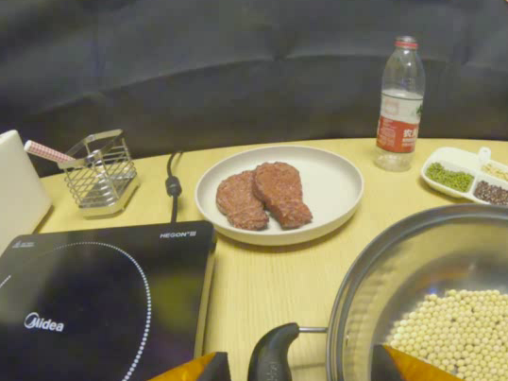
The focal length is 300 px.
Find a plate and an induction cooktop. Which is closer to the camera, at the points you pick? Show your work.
Plate: pixel (330, 176), depth ~ 42.0 cm
Induction cooktop: pixel (87, 316), depth ~ 18.3 cm
Depths: 18.3 < 42.0
Closer: induction cooktop
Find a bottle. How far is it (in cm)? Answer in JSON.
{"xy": [401, 100], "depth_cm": 36.4}
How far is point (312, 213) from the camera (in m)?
0.368
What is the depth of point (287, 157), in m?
0.446
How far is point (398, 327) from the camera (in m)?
0.218
